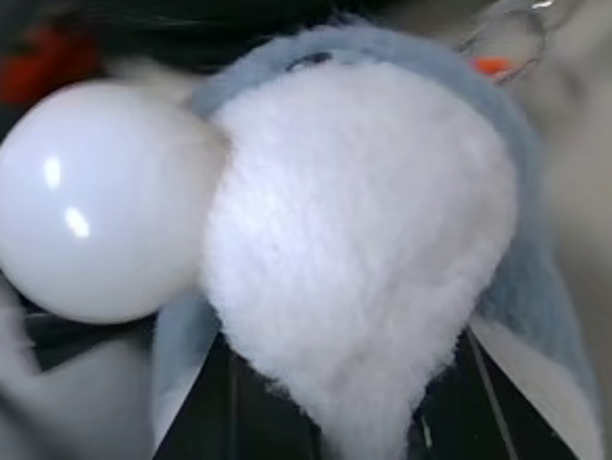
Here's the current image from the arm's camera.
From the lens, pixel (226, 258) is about 71 mm away.
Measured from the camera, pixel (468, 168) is 78 mm away.
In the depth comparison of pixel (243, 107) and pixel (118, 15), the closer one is pixel (243, 107).
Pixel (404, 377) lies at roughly 70 mm from the camera.
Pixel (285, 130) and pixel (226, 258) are 13 mm apart.
